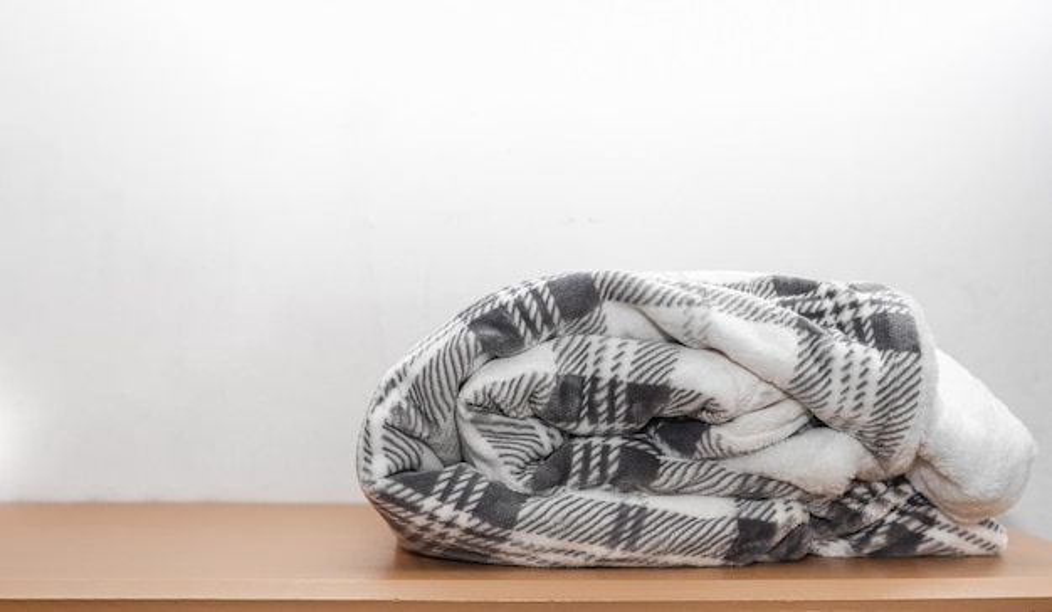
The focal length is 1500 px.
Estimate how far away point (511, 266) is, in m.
1.363
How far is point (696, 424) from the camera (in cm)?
110.1
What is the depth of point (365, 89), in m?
1.360
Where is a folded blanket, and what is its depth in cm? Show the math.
Location: (686, 429)
Edges: (363, 424), (1029, 434)
Apparent span = sqrt((1029 - 363)^2 + (434 - 424)^2) = 666 px
Actual span ≈ 48.0 cm
Distance = focal length * actual span / apparent span = 1500 * 48.0 / 666 = 108.1 cm
